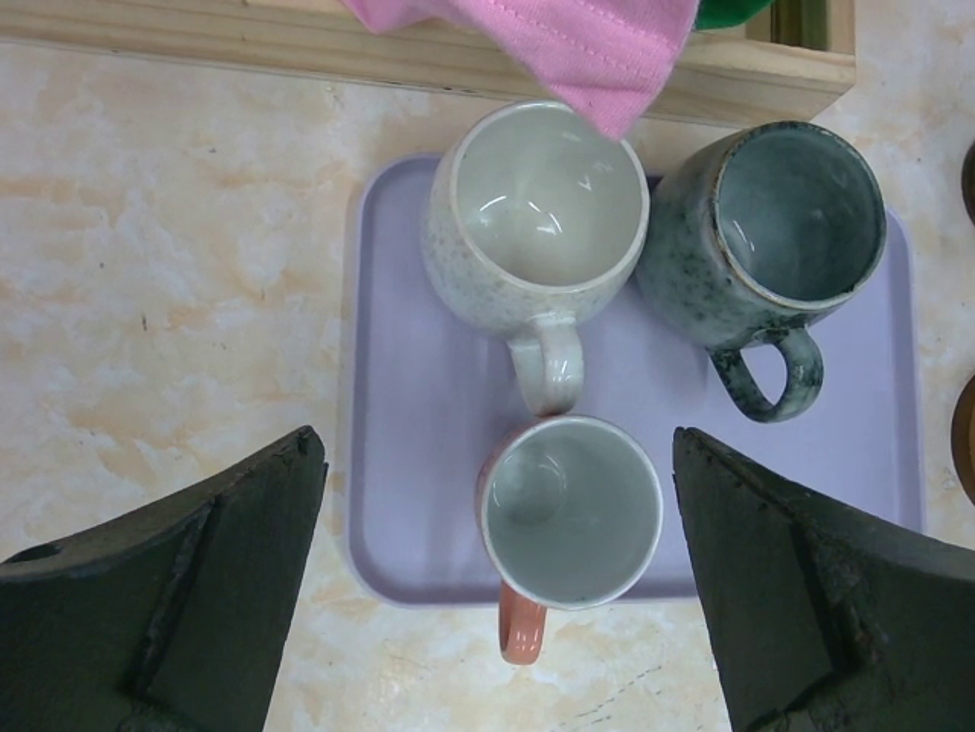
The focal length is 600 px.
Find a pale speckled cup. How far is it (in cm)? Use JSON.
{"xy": [540, 202], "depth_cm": 29.8}
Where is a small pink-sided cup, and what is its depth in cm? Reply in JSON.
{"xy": [570, 499], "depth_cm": 28.9}
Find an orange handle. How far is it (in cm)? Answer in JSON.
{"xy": [520, 616], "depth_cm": 22.4}
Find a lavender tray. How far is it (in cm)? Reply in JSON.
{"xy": [434, 403], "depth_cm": 29.8}
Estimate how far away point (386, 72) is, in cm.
30.0
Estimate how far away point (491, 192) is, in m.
0.295
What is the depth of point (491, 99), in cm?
32.0
